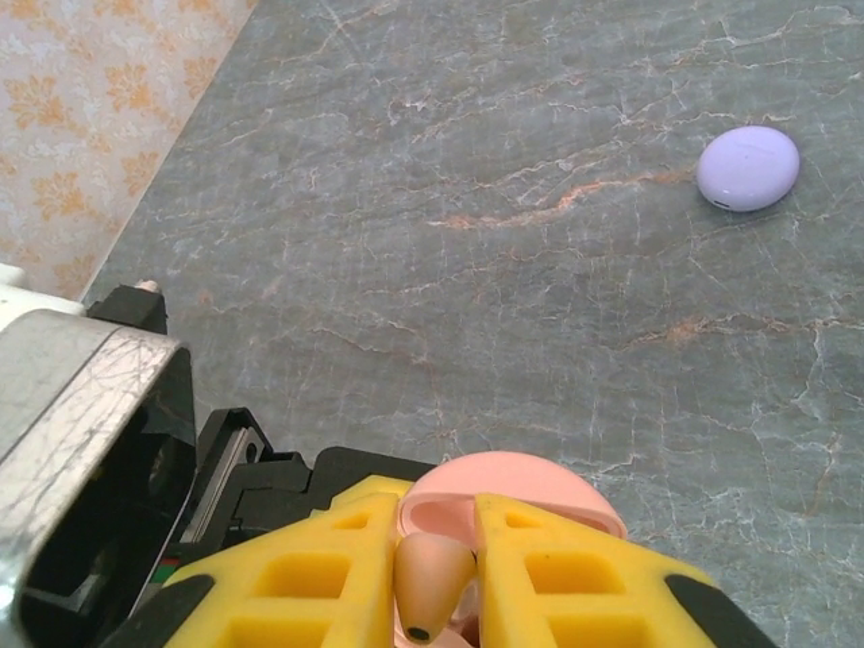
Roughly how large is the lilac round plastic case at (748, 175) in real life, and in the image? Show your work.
Actual span: about 4.9 cm
Opposite edges: (748, 126), (748, 211)
Span in pixels = 211 - 126 = 85 px
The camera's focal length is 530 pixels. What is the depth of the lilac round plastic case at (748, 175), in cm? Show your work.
Distance from the camera = focal length * actual span / span in pixels = 530 * 4.9 / 85 = 30.6 cm
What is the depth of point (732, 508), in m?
0.249
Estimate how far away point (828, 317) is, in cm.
26.0
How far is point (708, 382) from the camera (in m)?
0.272
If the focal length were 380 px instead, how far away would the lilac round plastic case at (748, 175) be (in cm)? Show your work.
Distance from the camera = focal length * actual span / span in pixels = 380 * 4.9 / 85 = 21.9 cm
